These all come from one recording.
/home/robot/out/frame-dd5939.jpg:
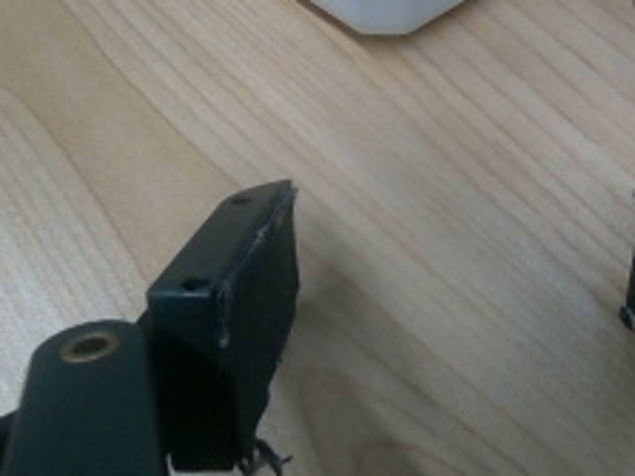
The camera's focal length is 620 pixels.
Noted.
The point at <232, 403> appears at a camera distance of 7.1 cm.
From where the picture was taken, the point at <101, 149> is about 13.3 cm away.
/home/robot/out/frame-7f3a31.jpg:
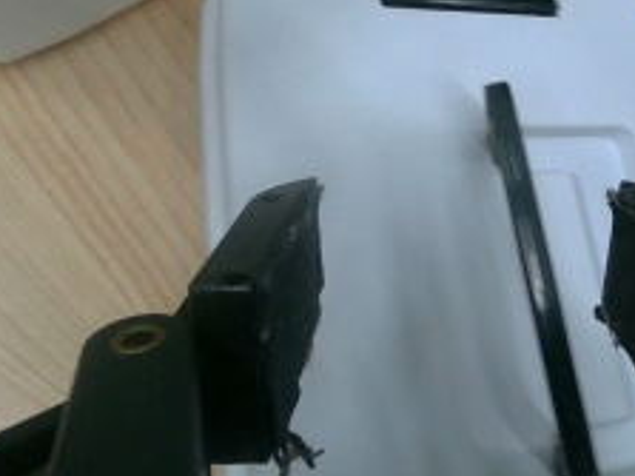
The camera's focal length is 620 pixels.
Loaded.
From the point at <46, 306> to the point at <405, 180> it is 10.6 cm.
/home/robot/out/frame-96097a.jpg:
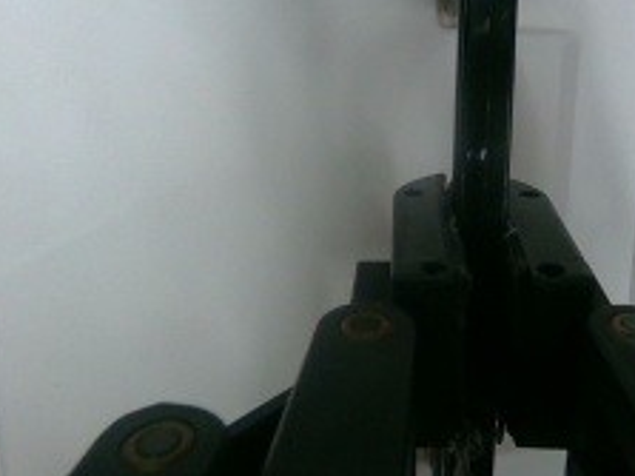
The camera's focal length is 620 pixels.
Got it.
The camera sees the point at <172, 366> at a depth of 22.4 cm.
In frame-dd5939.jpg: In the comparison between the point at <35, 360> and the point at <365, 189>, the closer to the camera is the point at <35, 360>.
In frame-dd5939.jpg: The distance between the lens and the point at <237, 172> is 12.6 cm.
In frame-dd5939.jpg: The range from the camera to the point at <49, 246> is 12.4 cm.
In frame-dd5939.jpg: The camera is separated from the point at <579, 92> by 12.3 cm.
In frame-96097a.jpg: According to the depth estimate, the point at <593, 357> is 7.0 cm from the camera.
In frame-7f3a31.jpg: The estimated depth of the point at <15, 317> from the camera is 18.1 cm.
